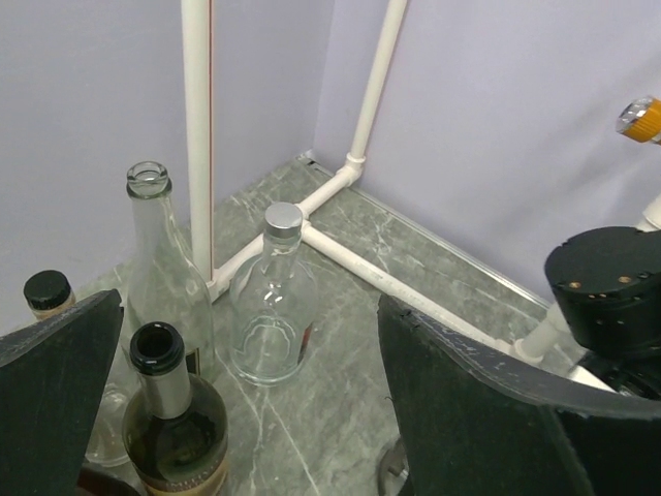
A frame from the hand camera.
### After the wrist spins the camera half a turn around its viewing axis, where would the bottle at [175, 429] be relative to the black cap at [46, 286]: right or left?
left

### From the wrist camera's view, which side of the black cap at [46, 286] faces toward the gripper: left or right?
right

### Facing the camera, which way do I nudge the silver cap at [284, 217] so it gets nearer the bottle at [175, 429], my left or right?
right

